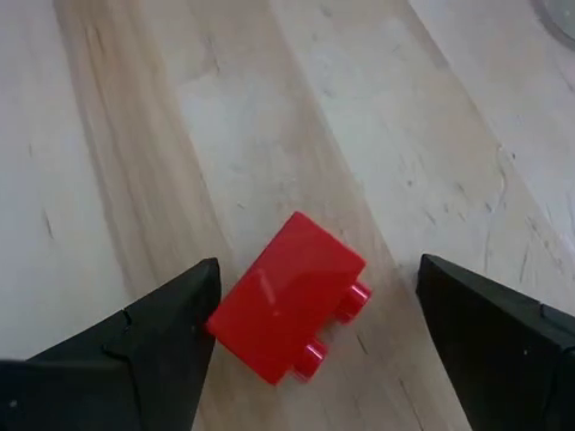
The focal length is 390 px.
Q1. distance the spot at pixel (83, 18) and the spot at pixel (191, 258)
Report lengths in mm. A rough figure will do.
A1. 97

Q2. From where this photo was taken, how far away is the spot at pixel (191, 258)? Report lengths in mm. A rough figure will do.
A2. 114

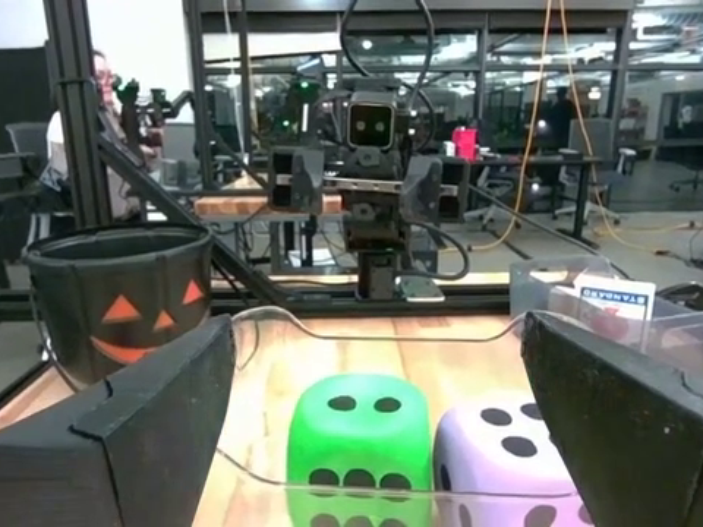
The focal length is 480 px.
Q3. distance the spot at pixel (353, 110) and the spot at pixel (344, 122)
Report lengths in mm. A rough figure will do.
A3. 14

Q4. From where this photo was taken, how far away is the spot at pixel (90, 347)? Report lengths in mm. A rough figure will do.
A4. 412

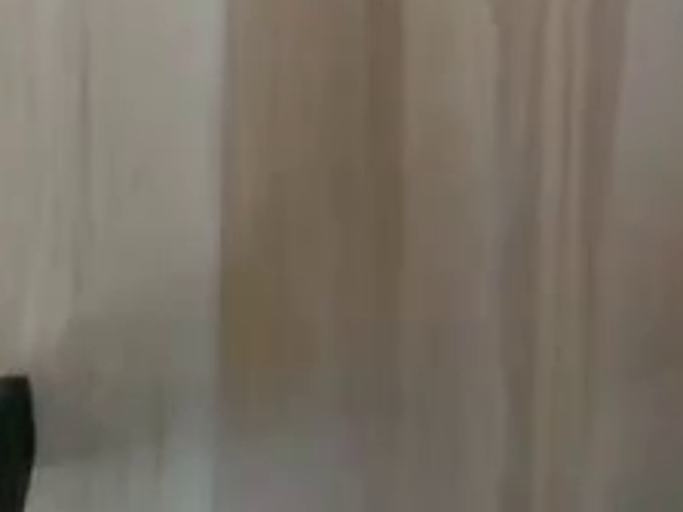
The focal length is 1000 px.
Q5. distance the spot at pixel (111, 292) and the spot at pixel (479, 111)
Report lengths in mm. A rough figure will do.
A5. 43

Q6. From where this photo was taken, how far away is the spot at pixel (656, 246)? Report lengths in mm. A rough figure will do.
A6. 113

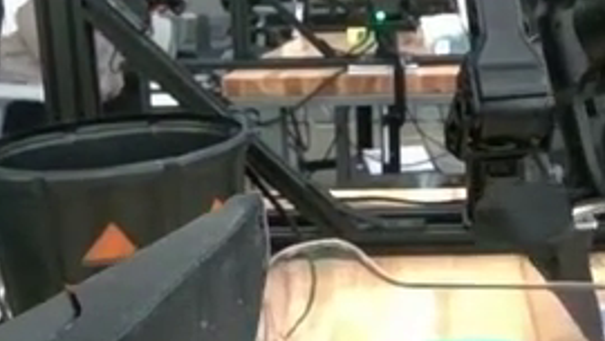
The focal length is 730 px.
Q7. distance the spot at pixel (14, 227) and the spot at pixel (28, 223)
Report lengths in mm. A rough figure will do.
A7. 12

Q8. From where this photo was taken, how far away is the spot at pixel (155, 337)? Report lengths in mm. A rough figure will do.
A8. 77

